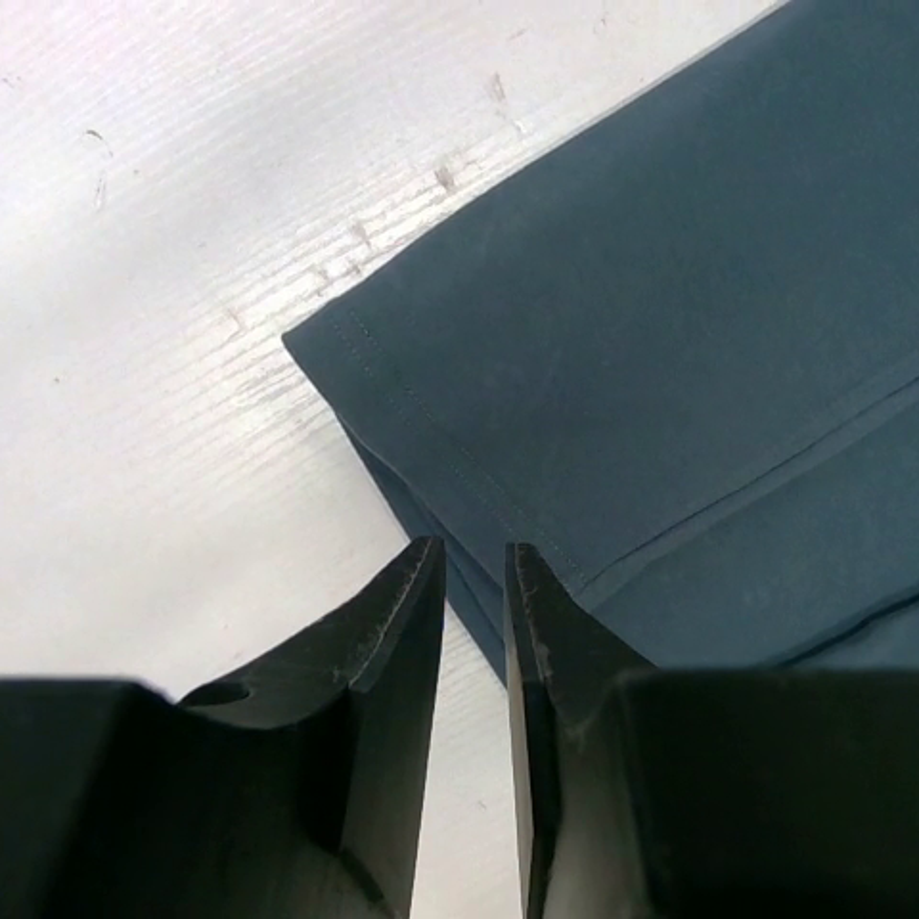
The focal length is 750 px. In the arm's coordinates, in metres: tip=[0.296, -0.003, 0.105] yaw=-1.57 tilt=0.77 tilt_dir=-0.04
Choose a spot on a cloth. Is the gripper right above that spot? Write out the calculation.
Cloth: at (766, 353)
Spot straight below the gripper: (472, 494)
Error right in the image ≈ 0.091 m
Error up in the image ≈ 0.045 m
Image right, in the arm's axes = (cos(yaw), sin(yaw)) = (cos(-1.57), sin(-1.57)) = (0.001, -1.000)
Image up, in the arm's axes = (-sin(yaw), cos(yaw)) = (1.000, 0.001)
Move = error right × image right + error up × image up = 0.091 × (0.001, -1.000) + 0.045 × (1.000, 0.001) = (0.045, -0.091) m
New position = tip + move = (0.296, -0.003) + (0.045, -0.091) = (0.341, -0.094) m
Distance to move = √(0.045² + (-0.091)²) = 0.102 m
Lined up (within 0.02 m)? 0.102 ≥ 0.02, so no
